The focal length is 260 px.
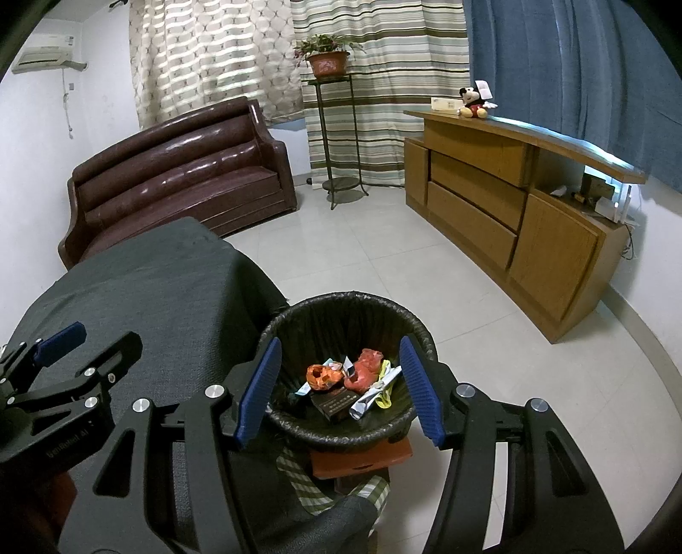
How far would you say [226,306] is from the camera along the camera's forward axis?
11.07 inches

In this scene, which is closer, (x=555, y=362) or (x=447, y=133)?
(x=555, y=362)

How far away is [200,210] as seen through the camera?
153.2cm

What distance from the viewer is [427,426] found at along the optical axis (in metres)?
0.073

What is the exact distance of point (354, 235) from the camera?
1.518m

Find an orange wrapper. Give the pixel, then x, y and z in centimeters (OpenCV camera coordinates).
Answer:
[322, 377], at (-2.9, 15.1, 37.2)

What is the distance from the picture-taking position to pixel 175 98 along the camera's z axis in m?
1.539

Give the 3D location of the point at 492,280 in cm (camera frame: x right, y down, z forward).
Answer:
(69.5, 1.6, 106.8)

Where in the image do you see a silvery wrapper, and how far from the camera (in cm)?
[375, 394], 34.6 cm

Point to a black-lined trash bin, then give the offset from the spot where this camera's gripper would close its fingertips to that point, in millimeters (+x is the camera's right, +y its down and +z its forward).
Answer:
[350,301], offset (12, 2, 282)

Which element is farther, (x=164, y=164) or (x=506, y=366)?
(x=164, y=164)

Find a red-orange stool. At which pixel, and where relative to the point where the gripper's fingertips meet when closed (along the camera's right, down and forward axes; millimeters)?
[360,460], offset (32, 285, 246)

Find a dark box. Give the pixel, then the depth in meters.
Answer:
(337, 403), 0.345 meters

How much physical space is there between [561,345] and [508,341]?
24.9 centimetres

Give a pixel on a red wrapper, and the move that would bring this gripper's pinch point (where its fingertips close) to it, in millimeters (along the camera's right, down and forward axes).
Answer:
(368,370), offset (39, 107, 256)

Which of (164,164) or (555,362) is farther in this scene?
(164,164)

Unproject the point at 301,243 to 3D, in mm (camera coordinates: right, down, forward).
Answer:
(-237, -196, 1532)

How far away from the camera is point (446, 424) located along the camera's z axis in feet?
0.213

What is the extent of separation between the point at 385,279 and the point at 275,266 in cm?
58.6

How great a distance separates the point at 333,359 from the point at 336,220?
137.3 centimetres

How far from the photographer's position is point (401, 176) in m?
1.972

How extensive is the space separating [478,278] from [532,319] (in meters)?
0.333

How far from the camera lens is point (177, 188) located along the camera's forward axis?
1.693 meters
